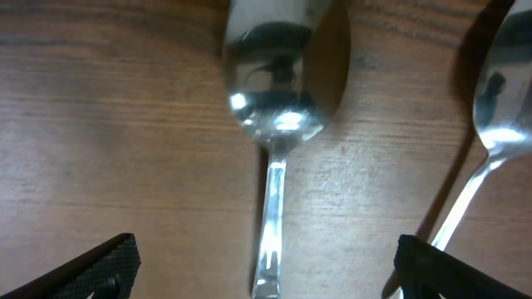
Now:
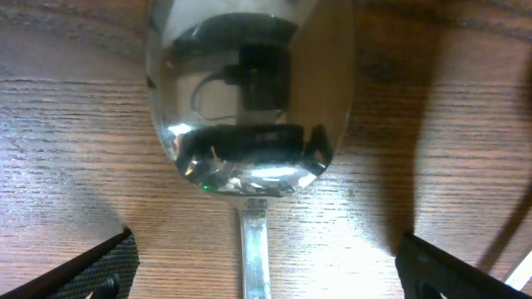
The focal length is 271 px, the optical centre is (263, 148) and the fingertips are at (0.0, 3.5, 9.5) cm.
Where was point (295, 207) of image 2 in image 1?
[303, 160]
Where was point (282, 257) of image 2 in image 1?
[290, 202]
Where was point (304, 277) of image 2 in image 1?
[306, 219]
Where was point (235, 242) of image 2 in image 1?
[257, 189]
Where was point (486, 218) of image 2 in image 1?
[434, 171]
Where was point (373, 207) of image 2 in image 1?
[358, 160]
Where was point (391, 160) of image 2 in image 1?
[371, 125]
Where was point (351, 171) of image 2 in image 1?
[344, 133]
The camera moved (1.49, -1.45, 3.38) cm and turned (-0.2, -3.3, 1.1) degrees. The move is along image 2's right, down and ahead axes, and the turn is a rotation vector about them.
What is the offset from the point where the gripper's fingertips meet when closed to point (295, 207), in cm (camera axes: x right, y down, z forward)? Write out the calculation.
In image 1: (303, 160)
Lens distortion: small
With the camera's turn undone = (303, 160) rotated by (0.2, 3.3, -1.1) degrees = (319, 158)
Parallax in y = 158 − 207 = -49 px
Pixels from centre = 158 − 148 = 10 px
Depth = (focal length × move down − pixels from centre × move ahead) ÷ parallax = (271 × (-1.45) − 10 × 3.38) ÷ (-49) = (-392.95 − 33.8) ÷ (-49) = -426.75 ÷ (-49) = 8.7 cm
Right of the camera = (x − centre x) × depth ÷ focal length = (295 − 263) × 8.7 ÷ 271 = 1.0 cm
Down from the camera = (y − centre y) × depth ÷ focal length = (207 − 148) × 8.7 ÷ 271 = 1.9 cm
From the fingertips = (right, down, depth) − fingertips = (1.0, 1.9, 8.7) − (0.0, 3.5, 9.5) = (1.0, -1.6, -0.8) cm
Is that point where the fingertips would close? maybe
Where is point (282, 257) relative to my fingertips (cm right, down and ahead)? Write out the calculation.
In image 1: (290, 202)
Lens distortion: small
With the camera's turn undone = (290, 202) rotated by (0.2, 3.3, -1.1) degrees = (307, 201)
Parallax in y = 201 − 257 = -56 px
Pixels from centre = 201 − 148 = 53 px
Depth = (focal length × move down − pixels from centre × move ahead) ÷ parallax = (271 × (-1.45) − 53 × 3.38) ÷ (-56) = (-392.95 − 179.14) ÷ (-56) = -572.09 ÷ (-56) = 10.2 cm
Right of the camera = (x − centre x) × depth ÷ focal length = (282 − 263) × 10.2 ÷ 271 = 0.7 cm
Down from the camera = (y − centre y) × depth ÷ focal length = (257 − 148) × 10.2 ÷ 271 = 4.1 cm
From the fingertips = (right, down, depth) − fingertips = (0.7, 4.1, 10.2) − (0.0, 3.5, 9.5) = (0.7, 0.6, 0.7) cm
Is that point where the fingertips would close? yes
